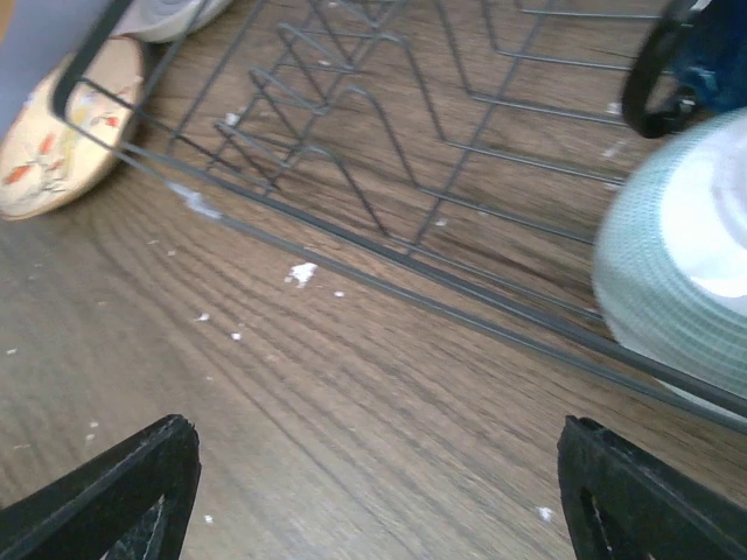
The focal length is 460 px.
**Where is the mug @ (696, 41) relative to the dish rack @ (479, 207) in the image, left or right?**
Right.

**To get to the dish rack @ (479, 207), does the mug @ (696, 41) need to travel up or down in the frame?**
Down.

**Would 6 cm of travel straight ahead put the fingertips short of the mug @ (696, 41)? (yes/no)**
Yes.

